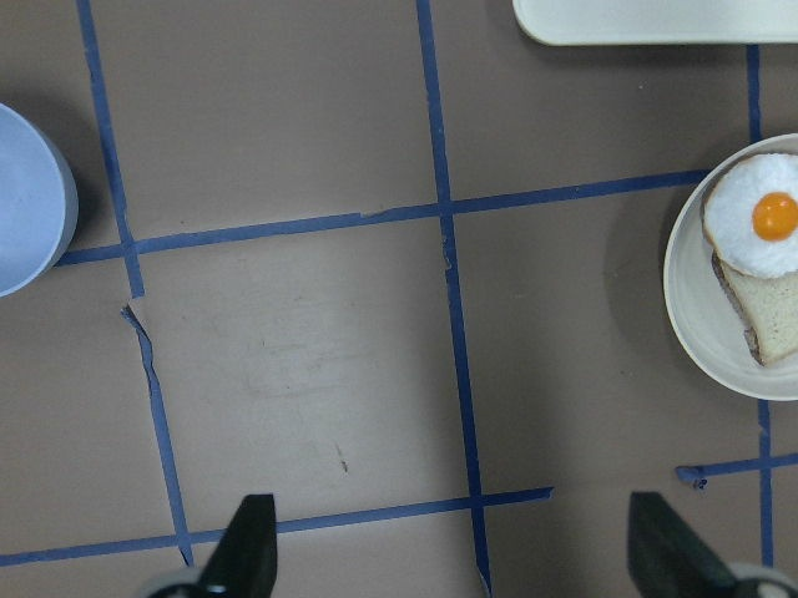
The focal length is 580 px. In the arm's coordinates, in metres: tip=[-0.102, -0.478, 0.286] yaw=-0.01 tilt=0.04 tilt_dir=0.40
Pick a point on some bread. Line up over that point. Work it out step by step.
Bread: at (766, 302)
Going straight down, the gripper lands at: (408, 338)
Gap right in the picture ~ 0.271 m
Gap up in the picture ~ 0.024 m
Picture right, in the arm's axes = (cos(yaw), sin(yaw)) = (cos(-0.01), sin(-0.01)) = (1.000, -0.010)
Picture up, in the arm's axes = (-sin(yaw), cos(yaw)) = (0.010, 1.000)
Move = gap right * picture right + gap up * picture up = 0.271 * (1.000, -0.010) + 0.024 * (0.010, 1.000) = (0.271, 0.021) m
Target = tip + move = (-0.102, -0.478) + (0.271, 0.021) = (0.169, -0.457) m
Distance to move = sqrt(0.271**2 + 0.021**2) = 0.272 m
Already lined up (within 0.02 m)? 0.272 >= 0.02, so no
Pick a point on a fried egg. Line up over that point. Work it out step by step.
Fried egg: at (752, 204)
Going straight down, the gripper lands at: (408, 338)
Gap right in the picture ~ 0.249 m
Gap up in the picture ~ 0.095 m
Picture right, in the arm's axes = (cos(yaw), sin(yaw)) = (cos(-0.01), sin(-0.01)) = (1.000, -0.010)
Picture up, in the arm's axes = (-sin(yaw), cos(yaw)) = (0.010, 1.000)
Move = gap right * picture right + gap up * picture up = 0.249 * (1.000, -0.010) + 0.095 * (0.010, 1.000) = (0.250, 0.093) m
Target = tip + move = (-0.102, -0.478) + (0.250, 0.093) = (0.148, -0.385) m
Distance to move = sqrt(0.250**2 + 0.093**2) = 0.267 m
Already lined up (within 0.02 m)? 0.267 >= 0.02, so no
